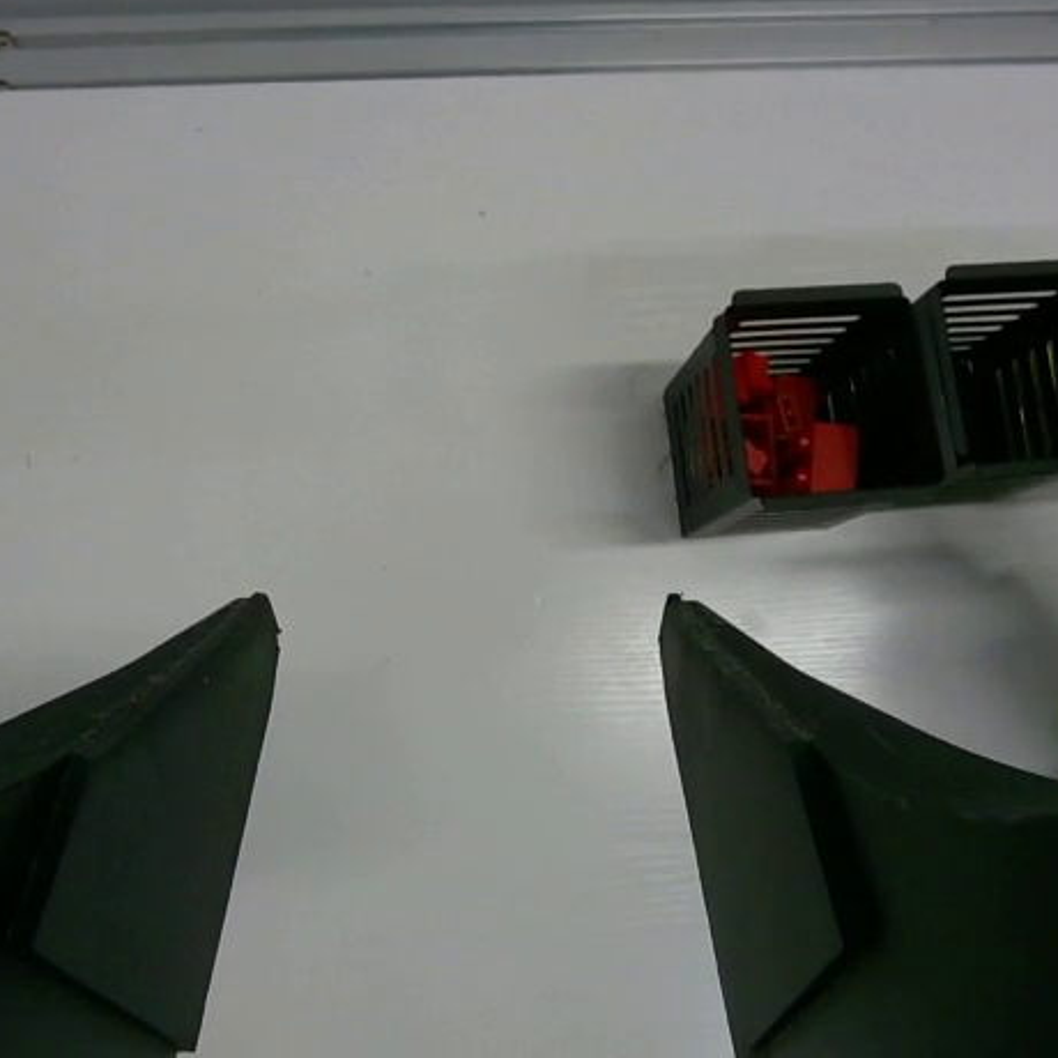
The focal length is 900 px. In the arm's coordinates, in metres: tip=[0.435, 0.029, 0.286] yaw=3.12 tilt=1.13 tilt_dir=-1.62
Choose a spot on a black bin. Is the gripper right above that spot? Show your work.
Black bin: at (856, 339)
Where the gripper would land: (463, 698)
Error right in the image ≈ 0.168 m
Error up in the image ≈ 0.145 m
Image right, in the arm's axes = (cos(yaw), sin(yaw)) = (cos(3.12), sin(3.12)) = (-1.000, 0.022)
Image up, in the arm's axes = (-sin(yaw), cos(yaw)) = (-0.022, -1.000)
Move = error right × image right + error up × image up = 0.168 × (-1.000, 0.022) + 0.145 × (-0.022, -1.000) = (-0.171, -0.141) m
New position = tip + move = (0.435, 0.029) + (-0.171, -0.141) = (0.264, -0.112) m
Length of the move = √((-0.171)² + (-0.141)²) = 0.222 m
Lined up (within 0.02 m)? 0.222 ≥ 0.02, so no
